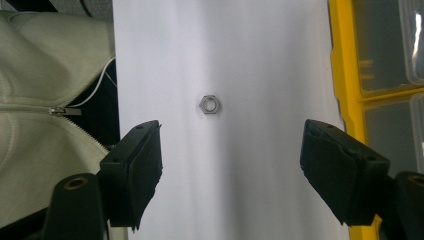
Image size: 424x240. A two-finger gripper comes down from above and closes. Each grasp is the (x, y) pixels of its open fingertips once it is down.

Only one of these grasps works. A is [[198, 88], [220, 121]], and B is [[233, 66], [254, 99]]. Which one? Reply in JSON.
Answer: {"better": "A", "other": "misses"}

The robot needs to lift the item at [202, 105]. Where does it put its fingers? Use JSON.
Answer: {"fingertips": [[190, 101], [227, 109]]}

